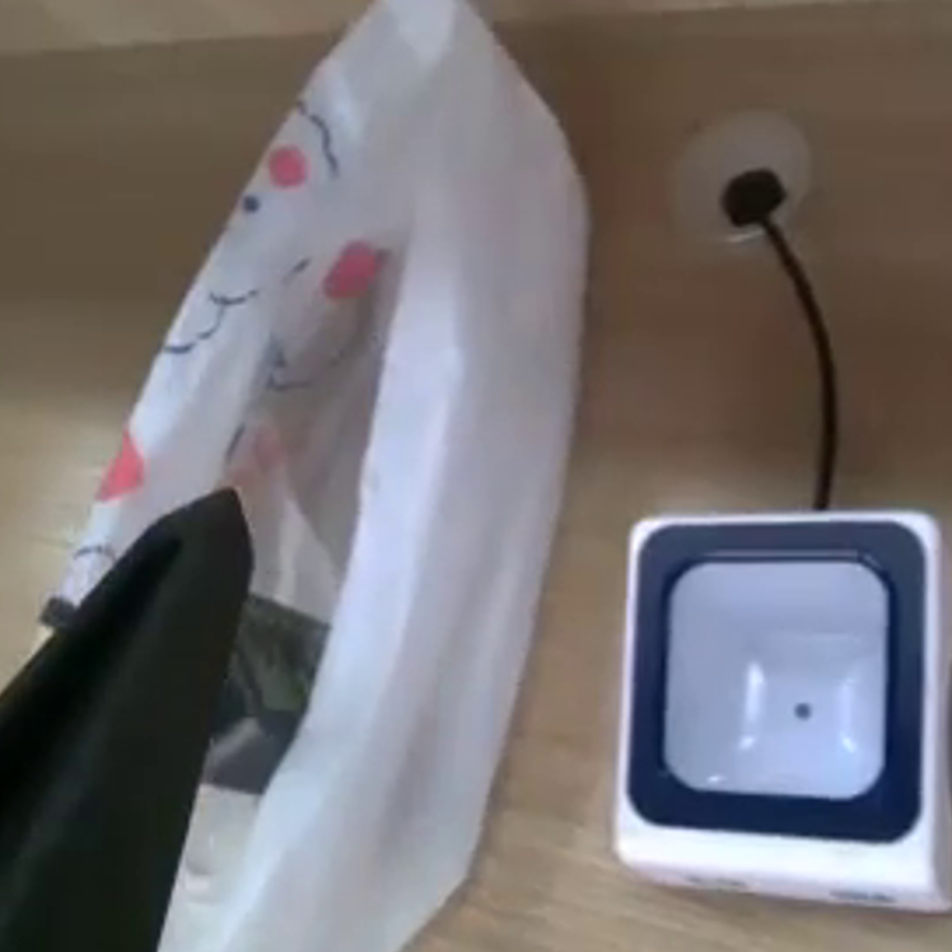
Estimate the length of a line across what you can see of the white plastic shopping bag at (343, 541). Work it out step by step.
Physical span ≈ 16.0 cm
Edges: (104, 487), (541, 586)
Span in pixels = √((541 - 104)² + (586 - 487)²) = 448 px
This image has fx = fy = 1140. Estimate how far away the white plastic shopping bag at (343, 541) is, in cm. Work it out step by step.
Depth = focal length · physical span / span in pixels = 1140 · 16.0 / 448 = 40.7 cm
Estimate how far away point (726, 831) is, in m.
0.320
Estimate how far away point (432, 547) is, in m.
0.381
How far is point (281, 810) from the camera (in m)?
0.361
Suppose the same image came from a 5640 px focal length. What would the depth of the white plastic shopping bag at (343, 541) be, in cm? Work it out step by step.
Depth = focal length · physical span / span in pixels = 5640 · 16.0 / 448 = 201.4 cm
